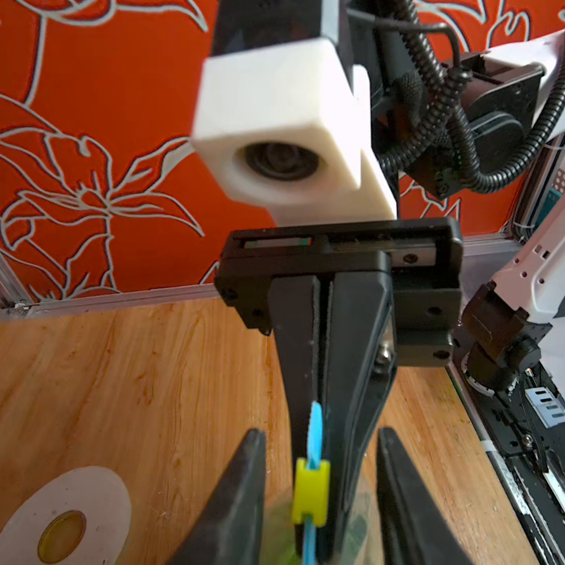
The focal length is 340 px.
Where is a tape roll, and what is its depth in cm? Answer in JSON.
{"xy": [78, 509], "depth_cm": 35.6}
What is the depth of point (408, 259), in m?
0.148
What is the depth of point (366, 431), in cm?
12.2
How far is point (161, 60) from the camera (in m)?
0.472
